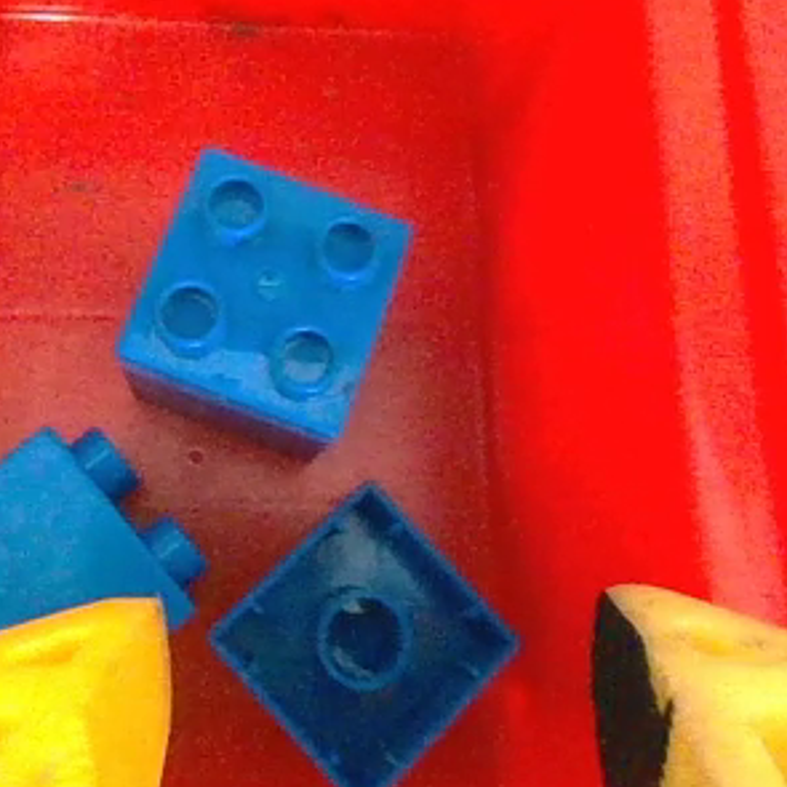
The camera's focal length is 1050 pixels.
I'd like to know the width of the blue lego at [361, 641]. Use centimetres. 3.1
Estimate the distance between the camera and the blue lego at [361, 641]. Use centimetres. 14.7
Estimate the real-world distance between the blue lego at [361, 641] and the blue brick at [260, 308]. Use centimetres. 5.0
